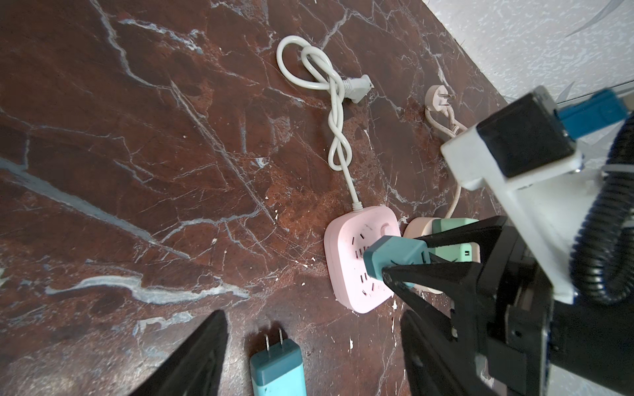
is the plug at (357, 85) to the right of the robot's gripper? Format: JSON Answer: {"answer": true}
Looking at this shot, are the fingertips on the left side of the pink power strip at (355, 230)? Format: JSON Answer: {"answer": true}
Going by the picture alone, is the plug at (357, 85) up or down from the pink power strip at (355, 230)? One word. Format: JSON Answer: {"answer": "up"}
